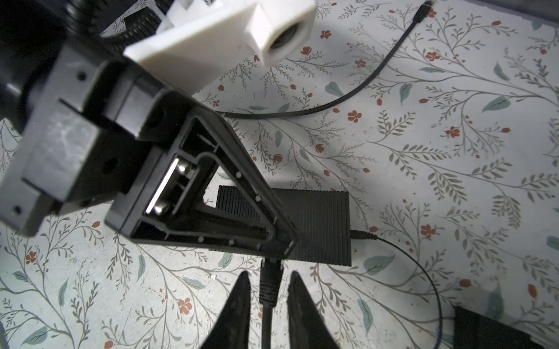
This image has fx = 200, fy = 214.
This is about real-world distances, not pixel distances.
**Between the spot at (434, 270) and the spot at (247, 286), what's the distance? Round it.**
The estimated distance from the spot at (247, 286) to the spot at (434, 270) is 8 inches.

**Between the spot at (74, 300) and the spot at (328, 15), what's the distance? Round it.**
The estimated distance from the spot at (328, 15) to the spot at (74, 300) is 20 inches.

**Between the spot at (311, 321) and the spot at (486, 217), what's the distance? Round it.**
The estimated distance from the spot at (486, 217) to the spot at (311, 321) is 9 inches.

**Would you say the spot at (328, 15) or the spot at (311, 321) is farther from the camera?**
Measured from the camera, the farther of the spot at (328, 15) and the spot at (311, 321) is the spot at (328, 15).

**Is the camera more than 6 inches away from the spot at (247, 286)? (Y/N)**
N.

